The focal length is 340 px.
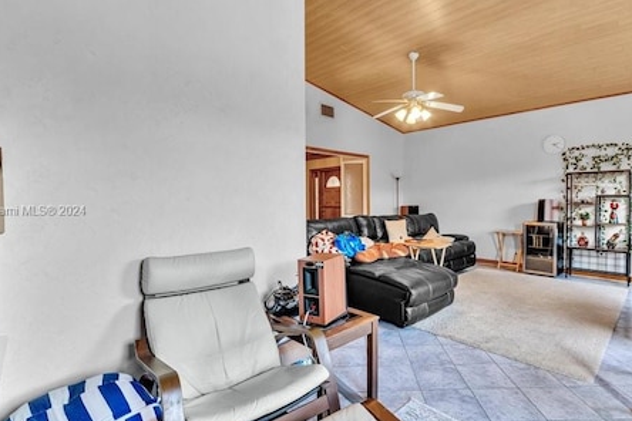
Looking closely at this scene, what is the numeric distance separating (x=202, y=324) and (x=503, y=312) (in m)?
3.08

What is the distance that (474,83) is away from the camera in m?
4.66

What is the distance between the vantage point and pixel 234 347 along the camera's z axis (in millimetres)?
1851

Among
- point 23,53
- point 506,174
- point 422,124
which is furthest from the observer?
point 422,124

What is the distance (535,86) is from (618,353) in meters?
3.65

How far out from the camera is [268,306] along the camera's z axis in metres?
2.28

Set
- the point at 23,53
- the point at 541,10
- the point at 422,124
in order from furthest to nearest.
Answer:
the point at 422,124, the point at 541,10, the point at 23,53

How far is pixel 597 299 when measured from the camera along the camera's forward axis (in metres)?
3.63

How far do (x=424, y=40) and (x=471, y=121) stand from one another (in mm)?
2752

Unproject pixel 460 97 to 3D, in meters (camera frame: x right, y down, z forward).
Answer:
(2.35, -1.81, 5.19)

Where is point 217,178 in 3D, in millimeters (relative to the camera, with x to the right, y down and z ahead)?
(-576, -194, 2175)

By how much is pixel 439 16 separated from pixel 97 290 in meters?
3.65

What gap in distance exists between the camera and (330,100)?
5.92 meters

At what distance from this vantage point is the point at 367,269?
11.4ft

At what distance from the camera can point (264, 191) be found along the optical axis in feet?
7.81

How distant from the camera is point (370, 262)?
3.78 m

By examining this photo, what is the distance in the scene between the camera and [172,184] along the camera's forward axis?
2.02 metres

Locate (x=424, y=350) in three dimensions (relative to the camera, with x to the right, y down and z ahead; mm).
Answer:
(911, 1149, 2684)

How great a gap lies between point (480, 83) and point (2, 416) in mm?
5480

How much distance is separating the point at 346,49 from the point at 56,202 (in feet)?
12.0

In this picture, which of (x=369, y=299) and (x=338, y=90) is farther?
(x=338, y=90)

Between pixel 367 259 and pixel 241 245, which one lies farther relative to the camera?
pixel 367 259

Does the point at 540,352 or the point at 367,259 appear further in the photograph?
the point at 367,259
